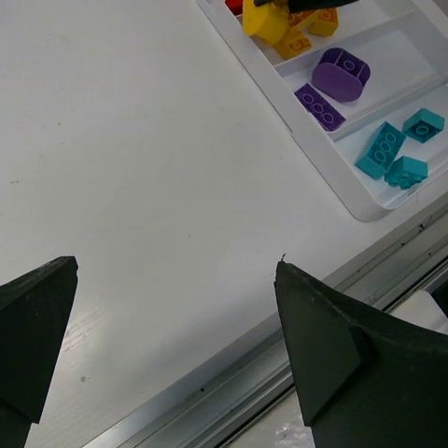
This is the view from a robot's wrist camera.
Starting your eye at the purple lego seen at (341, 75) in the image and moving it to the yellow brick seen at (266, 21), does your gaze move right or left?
left
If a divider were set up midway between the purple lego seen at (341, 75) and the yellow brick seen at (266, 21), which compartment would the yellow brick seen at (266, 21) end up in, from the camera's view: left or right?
left
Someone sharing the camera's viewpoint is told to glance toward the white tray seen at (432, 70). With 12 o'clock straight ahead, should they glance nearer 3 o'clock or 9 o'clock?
3 o'clock
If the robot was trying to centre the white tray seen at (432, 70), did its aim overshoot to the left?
yes
